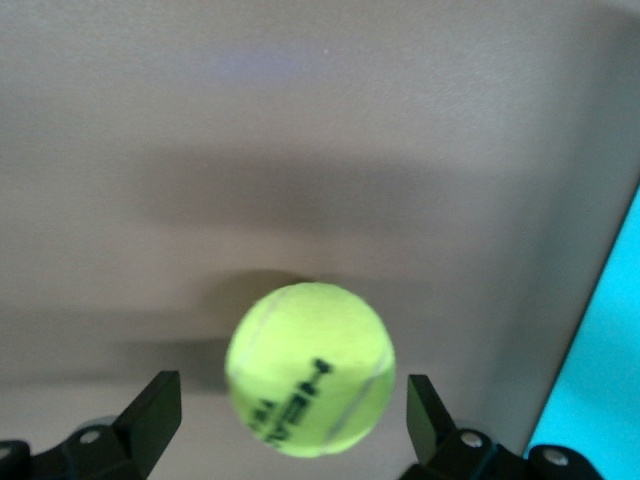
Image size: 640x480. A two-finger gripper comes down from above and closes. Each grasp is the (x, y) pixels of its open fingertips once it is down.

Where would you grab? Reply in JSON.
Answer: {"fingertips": [[203, 389], [401, 313]]}

